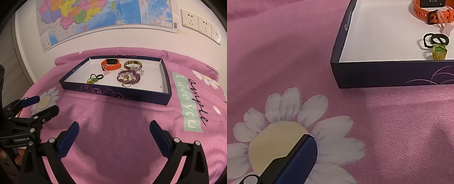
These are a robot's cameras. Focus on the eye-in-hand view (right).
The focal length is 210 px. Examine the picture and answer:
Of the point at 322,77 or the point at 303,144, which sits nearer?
the point at 303,144

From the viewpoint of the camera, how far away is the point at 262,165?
169mm

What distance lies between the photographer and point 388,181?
139 millimetres

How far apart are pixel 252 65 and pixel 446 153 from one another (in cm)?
24.6

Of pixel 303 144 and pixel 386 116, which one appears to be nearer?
pixel 303 144

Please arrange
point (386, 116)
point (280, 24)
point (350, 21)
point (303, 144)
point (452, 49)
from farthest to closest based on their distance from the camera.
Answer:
point (280, 24) → point (350, 21) → point (452, 49) → point (386, 116) → point (303, 144)

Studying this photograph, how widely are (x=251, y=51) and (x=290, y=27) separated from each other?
0.233 feet

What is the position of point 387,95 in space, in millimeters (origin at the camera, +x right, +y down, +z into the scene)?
(43, 4, 190)

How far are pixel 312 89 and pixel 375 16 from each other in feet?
0.480

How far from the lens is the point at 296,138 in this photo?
181 millimetres

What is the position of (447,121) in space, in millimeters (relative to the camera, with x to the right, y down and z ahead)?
(86, 25, 158)

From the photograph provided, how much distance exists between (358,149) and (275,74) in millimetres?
138

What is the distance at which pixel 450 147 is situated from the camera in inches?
5.60

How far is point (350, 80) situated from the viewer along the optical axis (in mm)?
198

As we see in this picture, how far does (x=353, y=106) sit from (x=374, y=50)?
7.9cm

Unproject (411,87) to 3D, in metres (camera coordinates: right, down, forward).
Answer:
(0.065, -0.004, 0.191)

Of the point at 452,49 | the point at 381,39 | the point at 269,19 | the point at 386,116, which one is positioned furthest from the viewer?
the point at 269,19

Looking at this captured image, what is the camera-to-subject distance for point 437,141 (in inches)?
5.83

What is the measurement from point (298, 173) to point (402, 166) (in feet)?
0.266

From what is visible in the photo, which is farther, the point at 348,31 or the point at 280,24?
the point at 280,24

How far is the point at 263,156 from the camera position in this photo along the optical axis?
6.88 inches

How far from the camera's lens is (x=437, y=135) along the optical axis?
15.2 cm

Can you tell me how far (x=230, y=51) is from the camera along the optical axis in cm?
31.3
